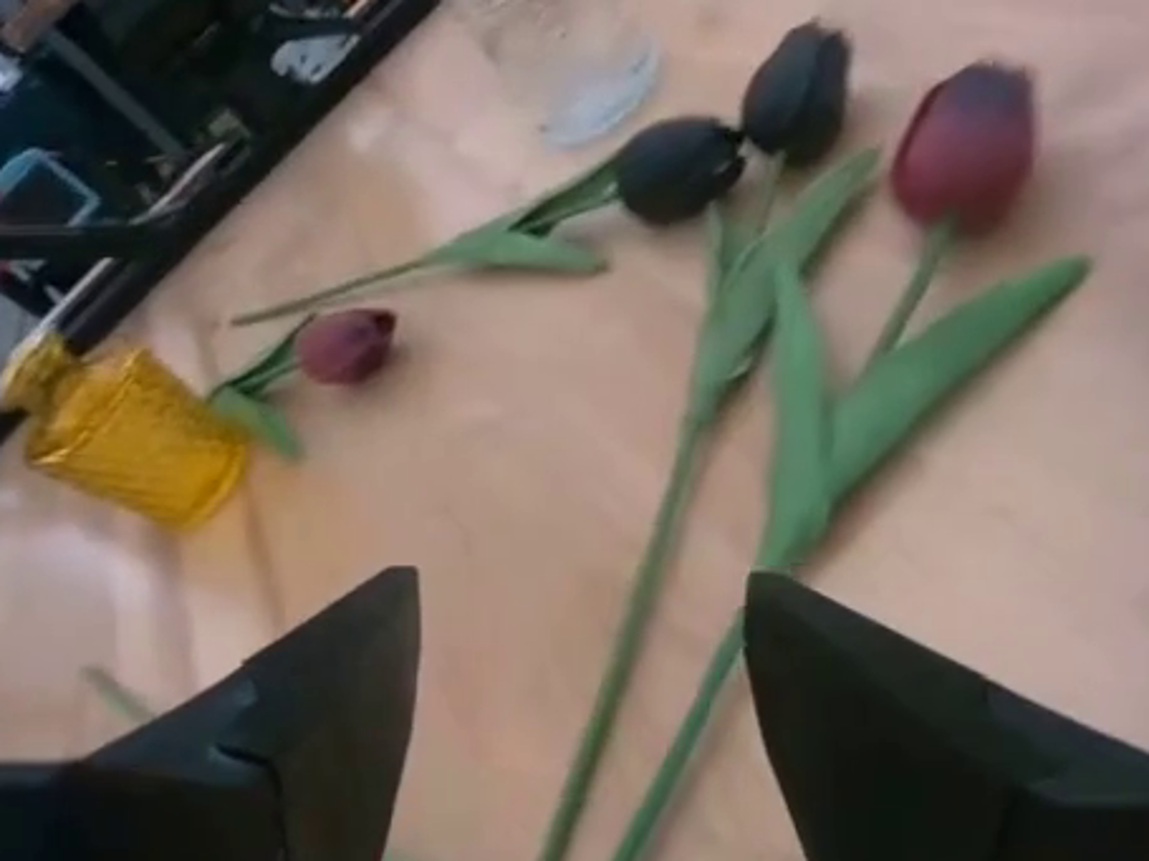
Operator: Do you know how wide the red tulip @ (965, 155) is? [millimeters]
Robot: It's about 31 millimeters across.
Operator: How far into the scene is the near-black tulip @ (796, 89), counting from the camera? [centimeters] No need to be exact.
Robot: 26 centimeters, roughly.
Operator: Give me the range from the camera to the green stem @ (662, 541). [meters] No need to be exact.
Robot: 0.23 meters.
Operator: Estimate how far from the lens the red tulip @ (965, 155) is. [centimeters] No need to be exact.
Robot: Around 21 centimeters.
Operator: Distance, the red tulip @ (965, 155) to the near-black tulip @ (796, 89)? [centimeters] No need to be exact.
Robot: Around 7 centimeters, point to point.
